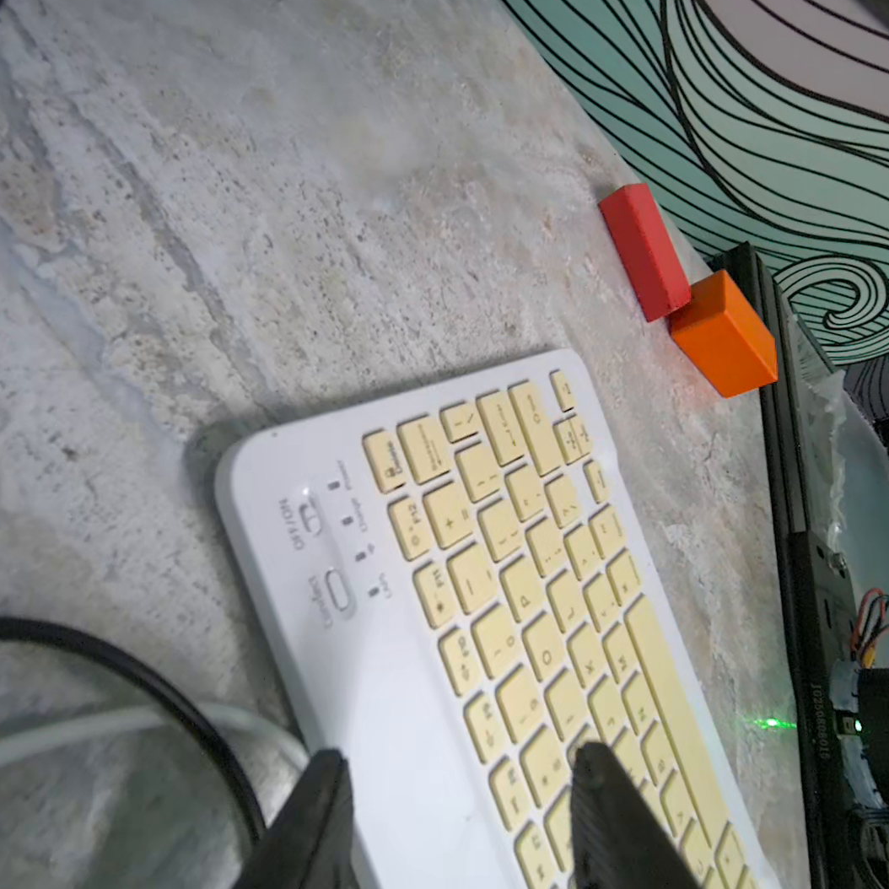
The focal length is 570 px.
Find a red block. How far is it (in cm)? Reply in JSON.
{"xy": [643, 248], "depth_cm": 26.8}
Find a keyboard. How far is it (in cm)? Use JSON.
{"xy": [369, 686], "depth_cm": 12.4}
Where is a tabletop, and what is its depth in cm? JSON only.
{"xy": [99, 239], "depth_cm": 11.6}
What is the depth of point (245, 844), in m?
0.106
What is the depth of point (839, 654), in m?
0.308
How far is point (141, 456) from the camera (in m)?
0.111
